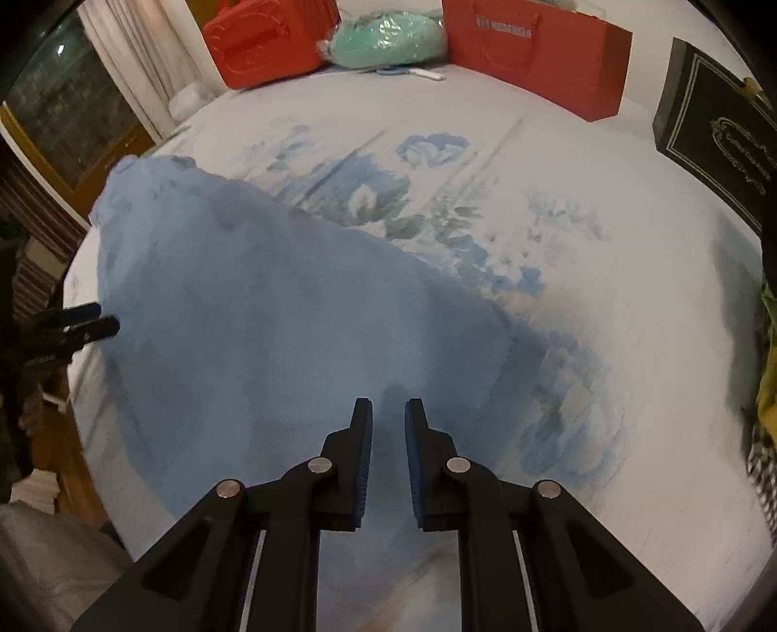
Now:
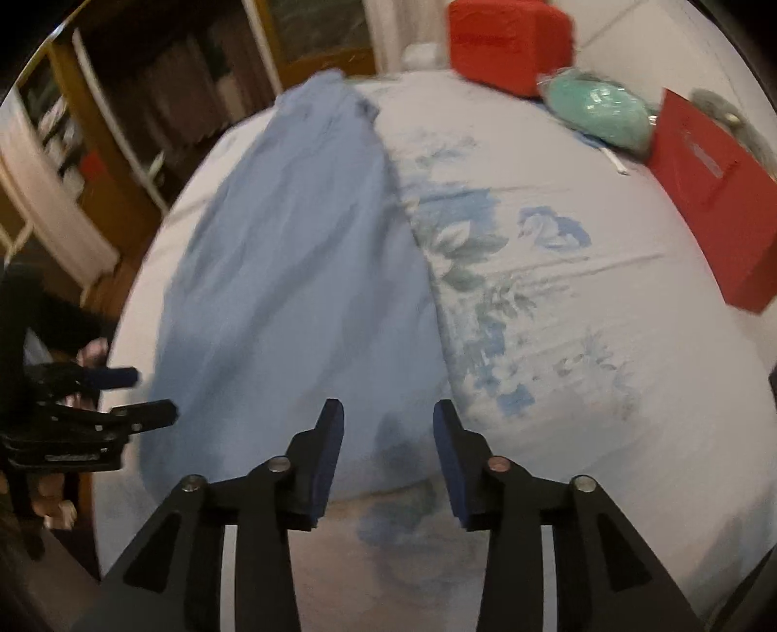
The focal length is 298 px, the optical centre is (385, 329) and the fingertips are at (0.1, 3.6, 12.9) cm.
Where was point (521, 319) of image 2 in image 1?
[476, 223]
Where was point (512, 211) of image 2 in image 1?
[390, 155]
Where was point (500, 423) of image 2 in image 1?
[535, 302]
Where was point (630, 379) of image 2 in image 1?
[579, 211]
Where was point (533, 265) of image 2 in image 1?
[445, 182]
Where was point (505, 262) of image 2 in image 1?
[423, 193]
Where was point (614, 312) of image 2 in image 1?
[529, 176]
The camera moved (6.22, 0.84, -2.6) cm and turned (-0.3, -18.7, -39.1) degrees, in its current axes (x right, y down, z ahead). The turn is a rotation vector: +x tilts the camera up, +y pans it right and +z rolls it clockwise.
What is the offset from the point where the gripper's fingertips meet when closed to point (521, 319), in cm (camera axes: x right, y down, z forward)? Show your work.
Match in image 1: (476, 223)
Lens distortion: small
With the camera's turn undone = (476, 223) rotated by (0.3, 18.7, 39.1) degrees = (654, 334)
Parallax in x = 654 − 521 = 133 px
Pixels from centre = 654 − 385 = 269 px
Depth = (focal length × move right − pixels from centre × move ahead) / parallax = (298 × 6.22 − 269 × (-2.6)) / 133 = (1853.56 − (-699.4)) / 133 = 2552.96 / 133 = 19.2 cm
Right of the camera ≈ 9.5 cm
Down from the camera ≈ -0.7 cm
From the fingertips = (right, down, depth) − fingertips = (9.5, -0.7, 19.2) − (0.1, 3.6, 12.9) = (9.4, -4.3, 6.3) cm
Between the fingers? no
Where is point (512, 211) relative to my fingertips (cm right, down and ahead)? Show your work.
Match in image 1: (390, 155)
Lens distortion: noticeable, but triangulation still works here
With the camera's turn undone = (390, 155) rotated by (0.3, 18.7, 39.1) degrees = (612, 213)
Parallax in x = 612 − 512 = 100 px
Pixels from centre = 612 − 385 = 227 px
Depth = (focal length × move right − pixels from centre × move ahead) / parallax = (298 × 6.22 − 227 × (-2.6)) / 100 = (1853.56 − (-590.2)) / 100 = 2443.76 / 100 = 24.4 cm
Right of the camera ≈ 11.8 cm
Down from the camera ≈ -11.0 cm
From the fingertips = (right, down, depth) − fingertips = (11.8, -11.0, 24.4) − (0.1, 3.6, 12.9) = (11.7, -14.6, 11.5) cm
Between the fingers? no
